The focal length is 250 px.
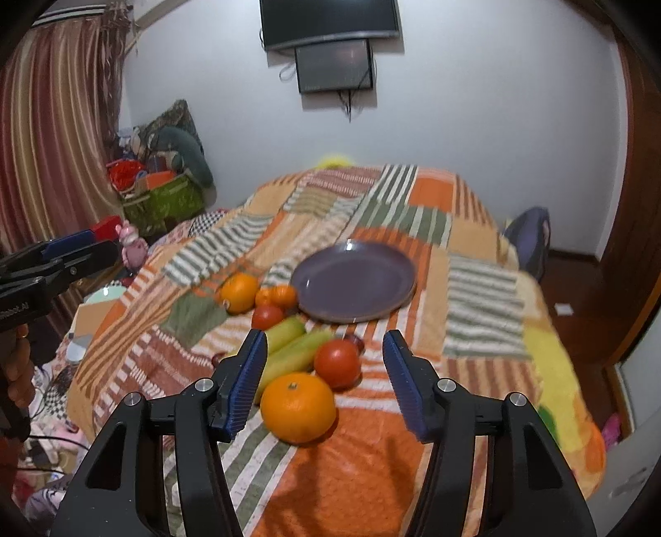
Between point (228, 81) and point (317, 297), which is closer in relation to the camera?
point (317, 297)

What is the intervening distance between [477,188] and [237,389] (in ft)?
5.202

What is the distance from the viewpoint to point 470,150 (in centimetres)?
112.6

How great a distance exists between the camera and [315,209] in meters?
0.601

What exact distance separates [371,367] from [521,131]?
1562 mm

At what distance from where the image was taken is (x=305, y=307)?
0.344m

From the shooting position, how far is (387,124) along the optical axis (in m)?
1.180

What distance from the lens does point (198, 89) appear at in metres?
1.216

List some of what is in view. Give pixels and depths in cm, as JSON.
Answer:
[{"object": "orange", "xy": [298, 407], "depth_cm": 18.5}]

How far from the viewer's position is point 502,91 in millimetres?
852

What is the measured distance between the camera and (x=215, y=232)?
1.778ft

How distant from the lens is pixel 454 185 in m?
0.640

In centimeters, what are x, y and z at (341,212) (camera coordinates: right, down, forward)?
(4.2, -13.9, 57.1)

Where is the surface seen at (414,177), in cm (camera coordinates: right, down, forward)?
(26.9, -28.3, 68.4)

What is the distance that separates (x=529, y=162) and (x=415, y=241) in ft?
4.256

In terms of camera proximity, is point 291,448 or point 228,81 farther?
point 228,81

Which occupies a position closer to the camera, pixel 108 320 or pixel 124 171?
pixel 108 320

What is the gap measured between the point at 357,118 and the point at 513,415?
1455mm
